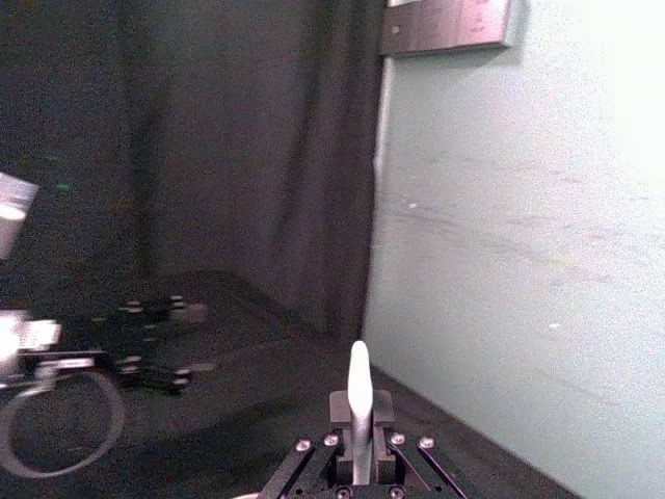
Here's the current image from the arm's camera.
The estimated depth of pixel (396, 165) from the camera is 87 centimeters.
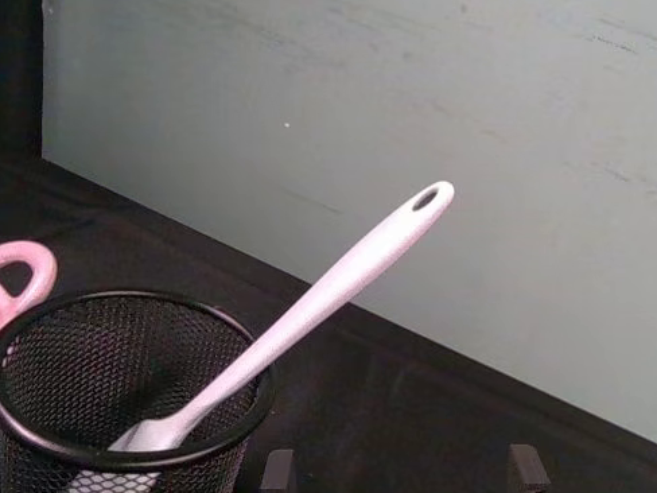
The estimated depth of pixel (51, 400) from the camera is 20 centimeters.
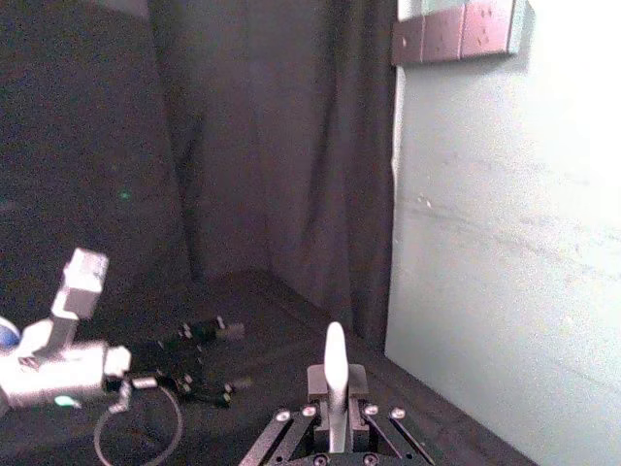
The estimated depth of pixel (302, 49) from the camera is 79 centimeters.
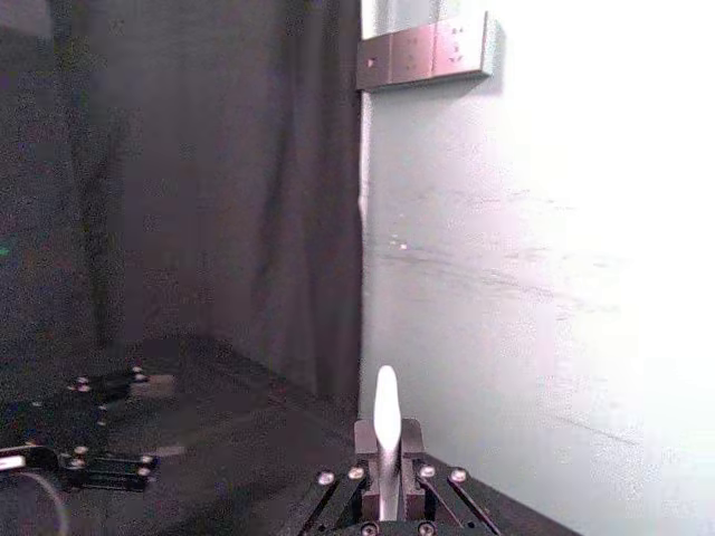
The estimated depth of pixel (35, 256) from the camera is 65 centimeters.
